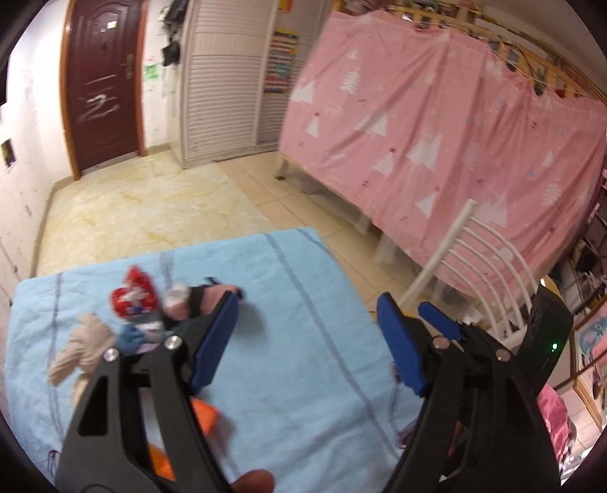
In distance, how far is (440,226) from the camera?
1120 millimetres

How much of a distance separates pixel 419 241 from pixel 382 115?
76.5 cm

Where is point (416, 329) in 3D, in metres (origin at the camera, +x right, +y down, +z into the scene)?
(0.045, 0.037, 0.084)

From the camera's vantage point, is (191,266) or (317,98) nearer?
(191,266)

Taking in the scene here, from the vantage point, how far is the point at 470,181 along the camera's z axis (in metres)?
1.006

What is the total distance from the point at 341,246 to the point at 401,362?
57.34 inches

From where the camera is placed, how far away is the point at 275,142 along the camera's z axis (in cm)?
239.7

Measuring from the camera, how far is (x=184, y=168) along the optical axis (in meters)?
1.867

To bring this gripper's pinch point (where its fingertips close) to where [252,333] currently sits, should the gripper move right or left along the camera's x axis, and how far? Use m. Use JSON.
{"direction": "left", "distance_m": 0.062}

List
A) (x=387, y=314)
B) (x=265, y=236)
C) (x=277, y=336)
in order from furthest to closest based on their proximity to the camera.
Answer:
(x=265, y=236) > (x=277, y=336) > (x=387, y=314)

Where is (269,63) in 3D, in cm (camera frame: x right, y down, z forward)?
(-35.2, -164.6, 170.5)

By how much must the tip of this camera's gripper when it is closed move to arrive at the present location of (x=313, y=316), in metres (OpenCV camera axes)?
(0.009, 0.061, 0.150)

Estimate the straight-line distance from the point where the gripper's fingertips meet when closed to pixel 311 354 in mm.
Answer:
148

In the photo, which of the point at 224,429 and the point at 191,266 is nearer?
the point at 224,429

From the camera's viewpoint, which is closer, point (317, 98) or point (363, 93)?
point (363, 93)

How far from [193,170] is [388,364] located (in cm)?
212.2

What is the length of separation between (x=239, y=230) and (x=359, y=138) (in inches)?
37.58

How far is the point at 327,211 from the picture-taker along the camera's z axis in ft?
5.830

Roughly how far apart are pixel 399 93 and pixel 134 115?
7.711 ft

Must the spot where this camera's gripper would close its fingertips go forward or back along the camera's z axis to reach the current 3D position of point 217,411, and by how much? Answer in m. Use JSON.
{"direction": "forward", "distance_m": 0.034}

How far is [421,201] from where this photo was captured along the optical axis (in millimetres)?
1154

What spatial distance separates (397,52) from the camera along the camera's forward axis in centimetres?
97.7

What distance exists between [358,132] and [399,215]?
1.870 ft

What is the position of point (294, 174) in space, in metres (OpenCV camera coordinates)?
(-0.110, -0.583, 2.044)

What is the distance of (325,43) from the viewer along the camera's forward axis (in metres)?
1.240

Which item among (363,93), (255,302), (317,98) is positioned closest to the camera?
(255,302)

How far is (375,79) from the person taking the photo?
1.135 m
